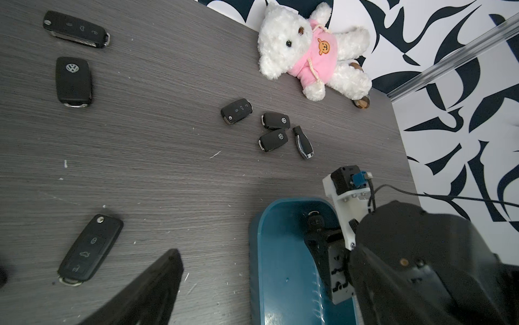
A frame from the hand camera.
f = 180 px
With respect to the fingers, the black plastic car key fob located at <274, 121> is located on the right.
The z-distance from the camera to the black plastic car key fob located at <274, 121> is 393 millimeters.
